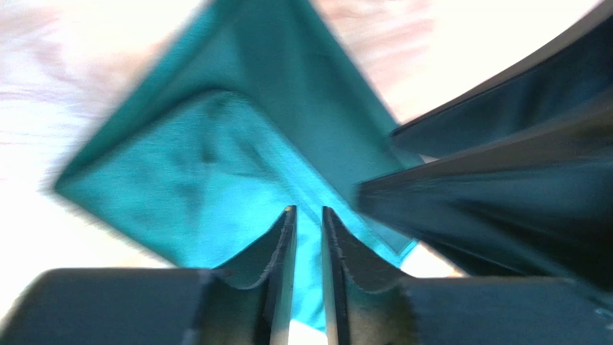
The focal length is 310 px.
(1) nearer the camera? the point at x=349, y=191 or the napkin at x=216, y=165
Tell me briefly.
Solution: The nearer one is the napkin at x=216, y=165.
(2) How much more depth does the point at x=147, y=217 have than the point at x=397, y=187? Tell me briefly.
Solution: 61 millimetres.
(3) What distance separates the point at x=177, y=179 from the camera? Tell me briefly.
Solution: It's 167 millimetres away.
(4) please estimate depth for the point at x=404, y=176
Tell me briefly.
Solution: Approximately 108 millimetres.
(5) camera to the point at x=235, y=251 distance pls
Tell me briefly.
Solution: It's roughly 202 millimetres from the lens.
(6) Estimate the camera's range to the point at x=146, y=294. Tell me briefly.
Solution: About 31 millimetres from the camera.
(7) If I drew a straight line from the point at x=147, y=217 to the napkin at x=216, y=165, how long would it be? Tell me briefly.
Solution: ~46 millimetres
